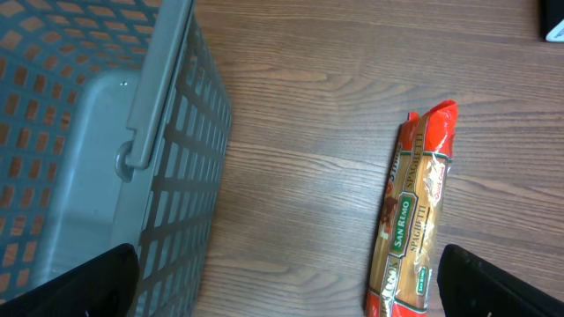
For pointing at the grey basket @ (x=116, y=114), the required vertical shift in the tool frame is down.
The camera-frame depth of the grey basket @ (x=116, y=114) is 0.444 m.
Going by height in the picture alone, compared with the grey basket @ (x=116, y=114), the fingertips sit lower.
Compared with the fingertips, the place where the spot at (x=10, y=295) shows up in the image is lower.
